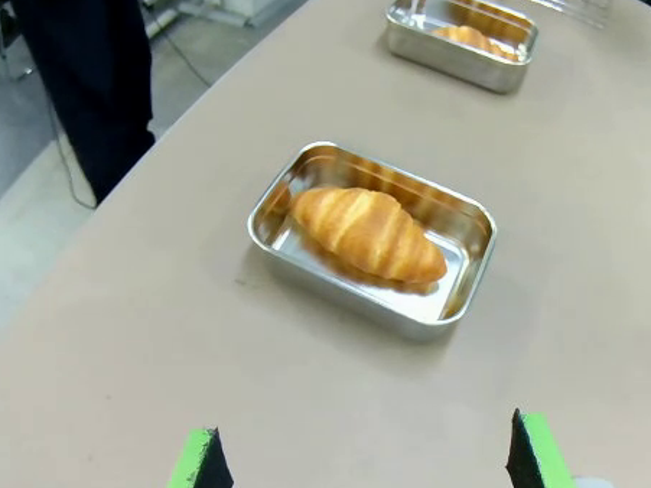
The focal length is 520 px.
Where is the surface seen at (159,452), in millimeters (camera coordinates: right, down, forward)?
(-127, 154, 359)

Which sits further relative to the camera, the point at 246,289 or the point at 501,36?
the point at 501,36

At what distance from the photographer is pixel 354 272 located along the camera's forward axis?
448 mm

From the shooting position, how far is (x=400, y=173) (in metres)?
0.444

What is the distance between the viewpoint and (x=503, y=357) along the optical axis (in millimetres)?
413

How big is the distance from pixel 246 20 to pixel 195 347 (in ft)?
6.727

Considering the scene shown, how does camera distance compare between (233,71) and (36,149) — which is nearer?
(233,71)

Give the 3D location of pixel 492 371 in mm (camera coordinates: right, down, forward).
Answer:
(137, 104, 405)

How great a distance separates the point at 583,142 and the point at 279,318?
0.417m

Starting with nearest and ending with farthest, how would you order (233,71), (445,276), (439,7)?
1. (445,276)
2. (233,71)
3. (439,7)

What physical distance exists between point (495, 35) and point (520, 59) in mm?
56

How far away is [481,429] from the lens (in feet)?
1.242

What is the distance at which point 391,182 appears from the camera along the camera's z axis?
45.5 centimetres

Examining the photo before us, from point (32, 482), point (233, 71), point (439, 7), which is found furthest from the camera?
point (439, 7)

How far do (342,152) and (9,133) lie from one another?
1.852 metres

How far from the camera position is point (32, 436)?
0.356m

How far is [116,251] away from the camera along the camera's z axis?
0.455 meters

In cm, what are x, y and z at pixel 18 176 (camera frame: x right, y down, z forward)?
(-110.9, -25.7, 166.0)

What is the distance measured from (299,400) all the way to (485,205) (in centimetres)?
26.4

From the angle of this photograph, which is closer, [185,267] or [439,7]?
[185,267]

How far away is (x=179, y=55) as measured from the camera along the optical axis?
1993 millimetres

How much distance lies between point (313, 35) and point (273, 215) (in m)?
0.318

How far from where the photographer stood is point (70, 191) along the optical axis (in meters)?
1.629
